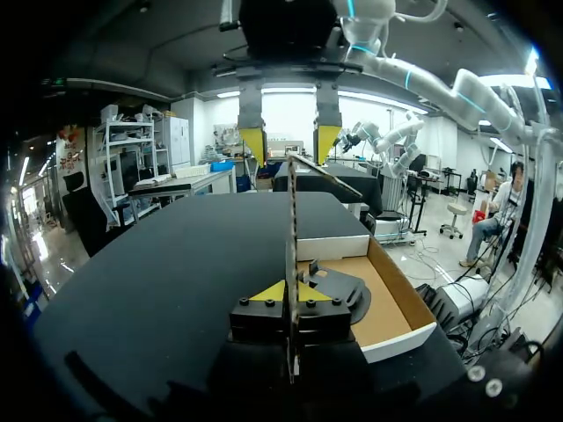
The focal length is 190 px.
How far would I have to move to get from the stand located at x=341, y=292 to point x=230, y=159 in a straight line? Answer in m.
4.57
Give me the range from the camera to the stand located at x=341, y=292. Answer in m.
0.22
Based on this photo, what's the distance between point x=221, y=141 and point x=435, y=139? Answer in m.
6.29
Point x=222, y=231 is it farther from camera than point x=221, y=141? Answer yes or no.
No
How far is it from point x=147, y=257 over to point x=222, y=231? Answer in m.
0.19
